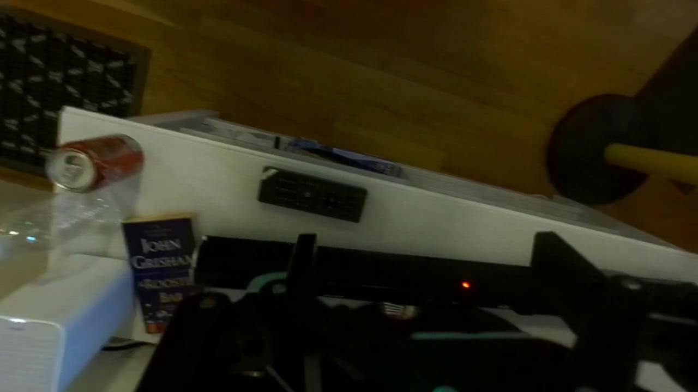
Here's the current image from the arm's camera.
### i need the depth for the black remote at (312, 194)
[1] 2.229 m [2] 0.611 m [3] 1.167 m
[2]

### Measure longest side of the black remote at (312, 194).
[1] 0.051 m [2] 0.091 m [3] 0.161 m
[3]

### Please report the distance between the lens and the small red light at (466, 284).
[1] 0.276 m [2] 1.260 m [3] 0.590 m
[3]

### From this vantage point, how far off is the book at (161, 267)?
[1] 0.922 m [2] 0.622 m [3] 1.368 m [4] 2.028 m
[2]

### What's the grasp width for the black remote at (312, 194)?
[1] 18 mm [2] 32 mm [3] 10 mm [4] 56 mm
[4]

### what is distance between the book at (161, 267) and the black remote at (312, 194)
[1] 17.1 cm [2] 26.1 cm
[2]

